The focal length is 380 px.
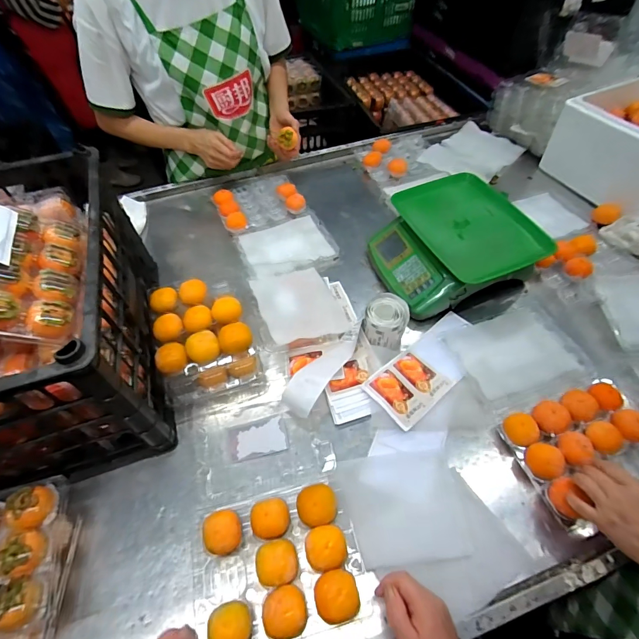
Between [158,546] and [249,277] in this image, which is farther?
[249,277]

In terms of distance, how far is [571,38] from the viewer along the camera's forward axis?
1.06 m

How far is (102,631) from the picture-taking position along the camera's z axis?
493mm

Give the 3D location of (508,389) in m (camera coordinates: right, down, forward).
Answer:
(0.332, 0.123, 0.666)

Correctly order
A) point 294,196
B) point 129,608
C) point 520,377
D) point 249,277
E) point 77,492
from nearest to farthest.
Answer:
point 129,608 < point 77,492 < point 520,377 < point 249,277 < point 294,196

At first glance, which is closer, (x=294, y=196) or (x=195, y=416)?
(x=195, y=416)

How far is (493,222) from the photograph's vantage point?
77.4 cm

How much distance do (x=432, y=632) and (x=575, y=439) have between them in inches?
14.09

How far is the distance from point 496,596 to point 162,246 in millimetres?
1010

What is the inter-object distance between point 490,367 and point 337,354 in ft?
0.94

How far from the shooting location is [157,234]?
1013 millimetres

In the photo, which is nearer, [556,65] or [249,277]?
[249,277]

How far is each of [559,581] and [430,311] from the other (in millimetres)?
455

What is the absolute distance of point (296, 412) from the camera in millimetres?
637

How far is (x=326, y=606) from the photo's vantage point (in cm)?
46.7

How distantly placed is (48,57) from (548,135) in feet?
7.92

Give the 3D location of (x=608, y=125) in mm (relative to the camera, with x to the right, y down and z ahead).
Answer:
(673, -452, 882)

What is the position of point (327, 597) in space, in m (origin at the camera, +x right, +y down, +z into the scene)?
(0.011, 0.345, 0.471)

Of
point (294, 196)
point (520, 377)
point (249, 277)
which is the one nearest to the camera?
point (520, 377)

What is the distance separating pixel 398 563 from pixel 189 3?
43.42 inches

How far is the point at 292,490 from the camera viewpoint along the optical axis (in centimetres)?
58.6

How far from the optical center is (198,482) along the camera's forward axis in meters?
0.60

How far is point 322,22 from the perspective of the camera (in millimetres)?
1634
